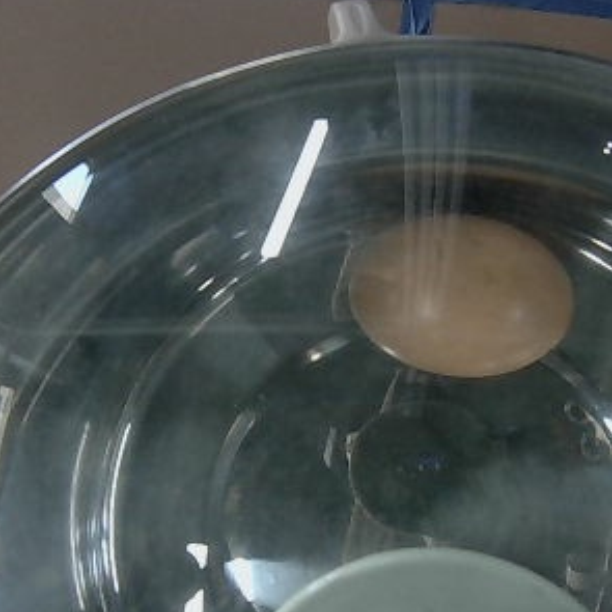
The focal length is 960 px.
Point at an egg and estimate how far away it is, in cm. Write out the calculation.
Location: (463, 295)
Opposite edges: (349, 296), (573, 296)
Size in pixels = 573 - 349 = 224 px
Actual size ≈ 6.0 cm
Distance from the camera = focal length * actual size / size in pixels = 960 * 6.0 / 224 = 25.7 cm
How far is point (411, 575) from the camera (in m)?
0.161
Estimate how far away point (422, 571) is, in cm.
16.2
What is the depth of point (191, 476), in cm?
27.5
